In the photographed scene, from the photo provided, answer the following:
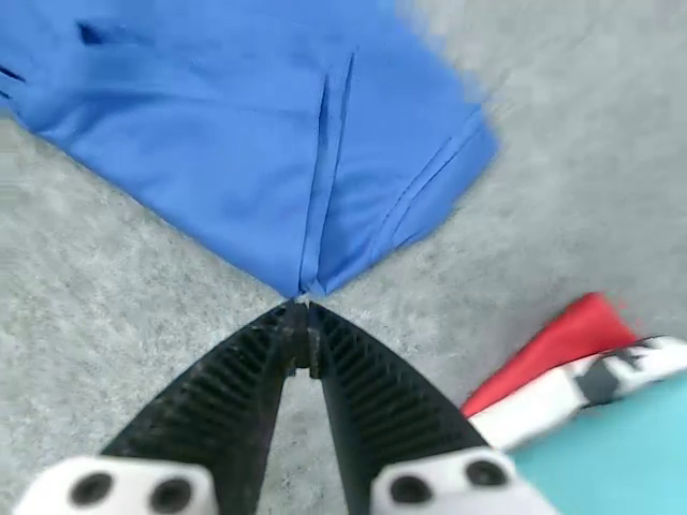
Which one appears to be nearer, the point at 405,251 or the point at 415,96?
the point at 415,96

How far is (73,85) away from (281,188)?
8.7 centimetres

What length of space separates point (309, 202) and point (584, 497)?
167mm

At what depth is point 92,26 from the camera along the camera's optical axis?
7.43 inches

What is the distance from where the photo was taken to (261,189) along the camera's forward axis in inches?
7.97

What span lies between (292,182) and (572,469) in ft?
0.549

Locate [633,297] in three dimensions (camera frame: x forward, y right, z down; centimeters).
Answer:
(26.5, 16.1, 2.5)

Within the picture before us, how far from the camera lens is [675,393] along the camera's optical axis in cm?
22.0

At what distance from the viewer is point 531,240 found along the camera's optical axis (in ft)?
0.817

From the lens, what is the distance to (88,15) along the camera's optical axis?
189mm

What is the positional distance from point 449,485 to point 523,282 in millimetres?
198

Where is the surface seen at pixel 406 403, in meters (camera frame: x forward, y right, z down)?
(0.097, 0.014, 0.030)

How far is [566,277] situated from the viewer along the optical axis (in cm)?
25.7

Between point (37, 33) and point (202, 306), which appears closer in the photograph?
point (37, 33)

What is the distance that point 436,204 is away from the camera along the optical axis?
21.1 centimetres

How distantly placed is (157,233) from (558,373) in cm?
21.2

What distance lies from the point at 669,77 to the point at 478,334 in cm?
15.6

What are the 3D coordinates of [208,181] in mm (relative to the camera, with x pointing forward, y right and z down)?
(202, -53, -29)

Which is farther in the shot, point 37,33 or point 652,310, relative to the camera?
point 652,310

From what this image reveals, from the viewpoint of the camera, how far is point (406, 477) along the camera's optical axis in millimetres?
76

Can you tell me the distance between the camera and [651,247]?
0.259 meters
